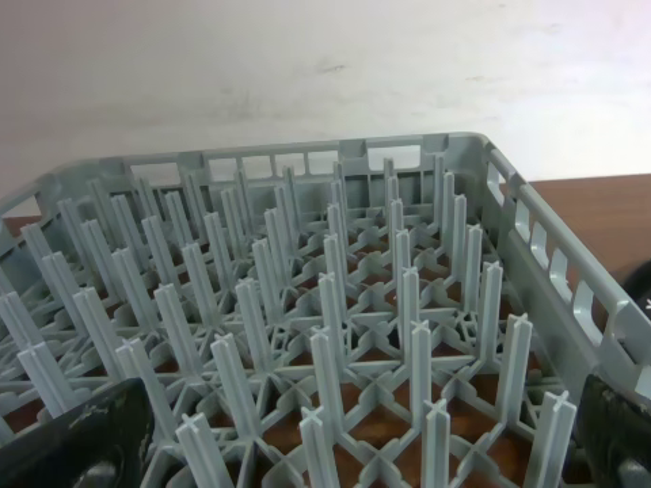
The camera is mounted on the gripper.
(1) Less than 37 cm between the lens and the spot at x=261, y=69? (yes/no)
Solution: No
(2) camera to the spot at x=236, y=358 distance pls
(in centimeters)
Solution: 25.4 cm
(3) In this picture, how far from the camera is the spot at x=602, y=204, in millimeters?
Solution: 519 mm
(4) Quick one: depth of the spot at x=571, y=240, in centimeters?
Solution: 27.3 cm
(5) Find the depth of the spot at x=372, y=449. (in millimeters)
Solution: 258 mm
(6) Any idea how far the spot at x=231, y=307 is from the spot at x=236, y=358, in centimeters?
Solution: 15.5 cm
